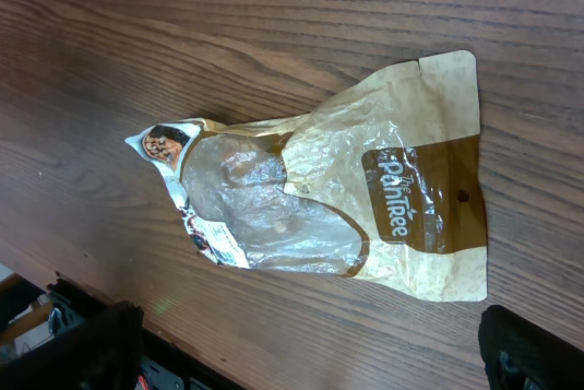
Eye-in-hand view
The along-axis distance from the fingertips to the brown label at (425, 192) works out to 11 cm.
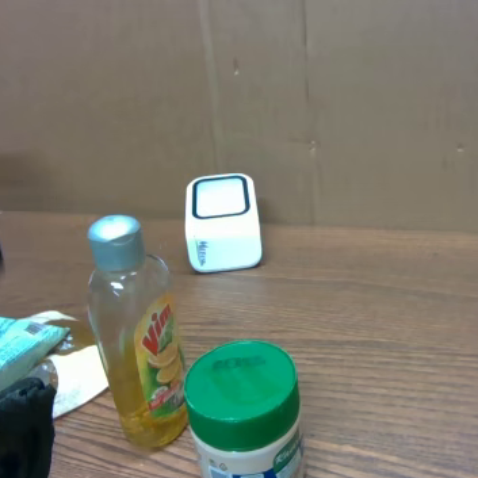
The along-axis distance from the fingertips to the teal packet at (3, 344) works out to 21 cm.
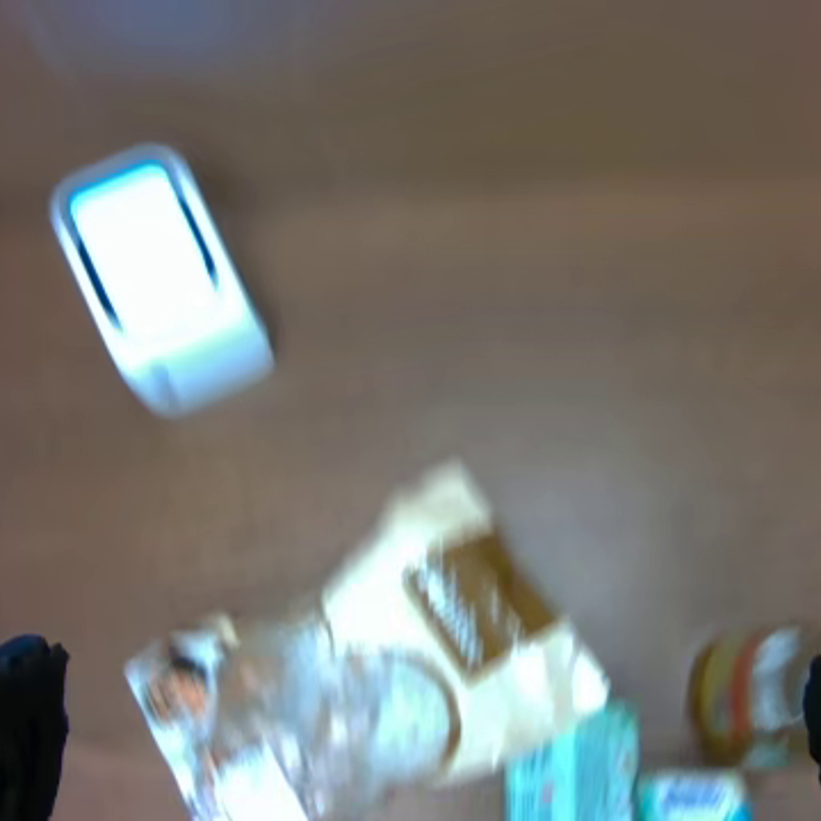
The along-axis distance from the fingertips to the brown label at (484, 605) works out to 25 cm.
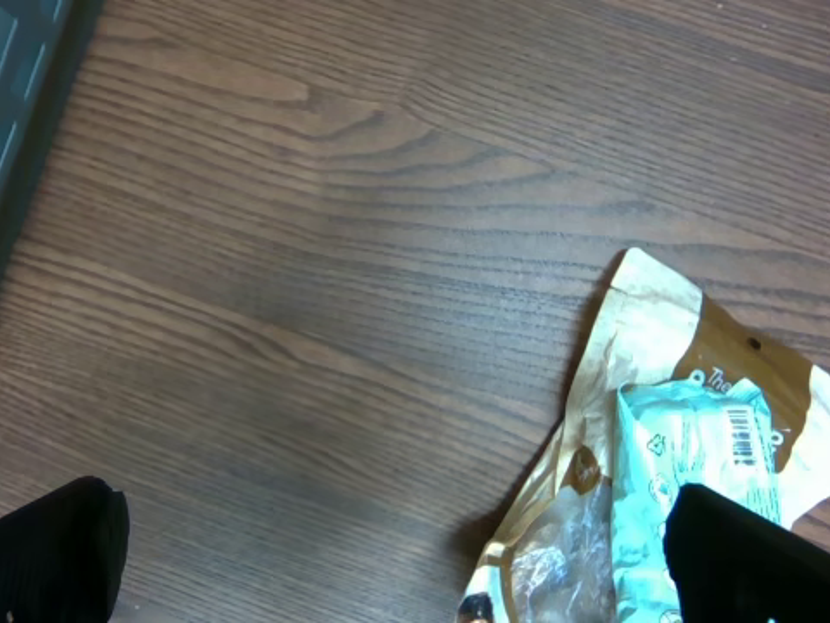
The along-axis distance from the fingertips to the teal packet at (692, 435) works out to 12 cm.
